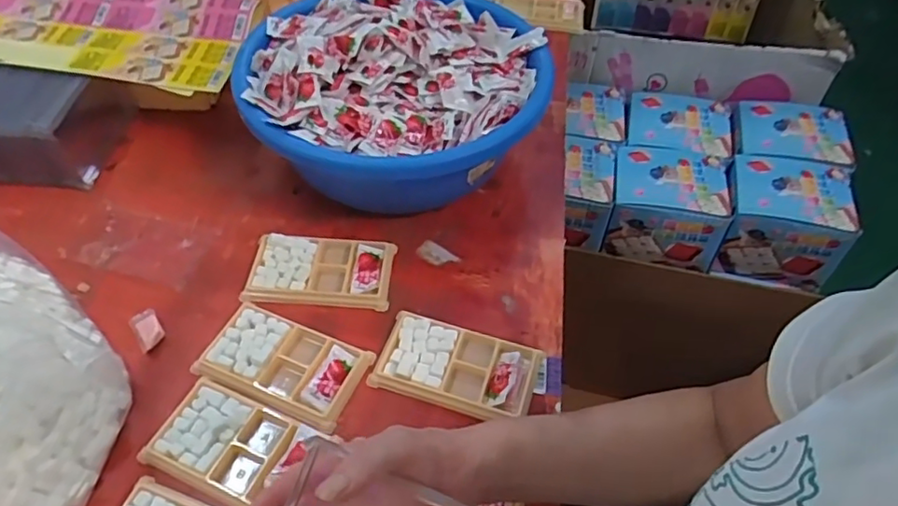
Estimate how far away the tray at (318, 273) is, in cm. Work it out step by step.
Endpoints: (251, 266), (391, 277)
Physical size: about 13.6 cm
Apparent size = sqrt((391 - 251)^2 + (277 - 266)^2) = 140 px
Focal length: about 610 px
Depth = focal length * physical size / apparent size = 610 * 13.6 / 140 = 59.3 cm
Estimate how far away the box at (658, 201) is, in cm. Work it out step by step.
Endpoints: (614, 198), (731, 218)
Physical size: about 18.9 cm
Apparent size = sqrt((731 - 614)^2 + (218 - 198)^2) = 119 px
Depth = focal length * physical size / apparent size = 610 * 18.9 / 119 = 96.9 cm
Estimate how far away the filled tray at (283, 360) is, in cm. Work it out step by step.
Endpoints: (218, 332), (352, 394)
Physical size: about 12.9 cm
Apparent size = sqrt((352 - 218)^2 + (394 - 332)^2) = 148 px
Depth = focal length * physical size / apparent size = 610 * 12.9 / 148 = 53.2 cm
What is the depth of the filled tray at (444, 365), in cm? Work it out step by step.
Endpoints: (382, 348), (533, 393)
Physical size: about 13.7 cm
Apparent size = sqrt((533 - 382)^2 + (393 - 348)^2) = 158 px
Depth = focal length * physical size / apparent size = 610 * 13.7 / 158 = 52.9 cm
